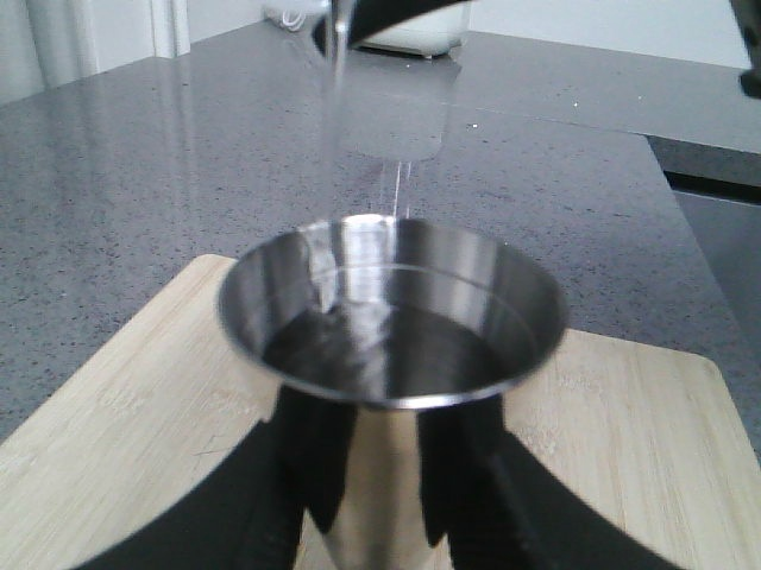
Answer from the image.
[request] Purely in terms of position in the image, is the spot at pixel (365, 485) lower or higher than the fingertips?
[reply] lower
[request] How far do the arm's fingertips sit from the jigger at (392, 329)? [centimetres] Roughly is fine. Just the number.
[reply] 2
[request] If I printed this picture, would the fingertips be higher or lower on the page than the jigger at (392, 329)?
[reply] lower
